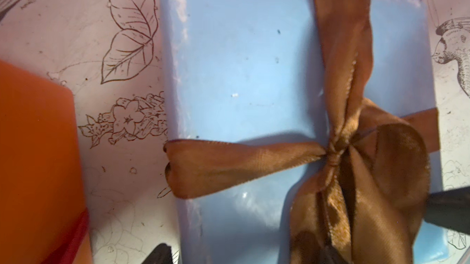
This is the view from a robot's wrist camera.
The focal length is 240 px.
Prompt: If the robot picked up the brown ribbon at (344, 39), which horizontal direction would it need to carry it to reach the light blue box at (249, 65)?
Response: left

Prompt: Does 0.067 m of forward motion overshoot the brown ribbon at (344, 39), in terms of where the gripper's fingertips end up?
Response: yes

Prompt: Hey, if I want the gripper to keep clear of the light blue box at (249, 65), should it head down or up in the picture?
Response: down

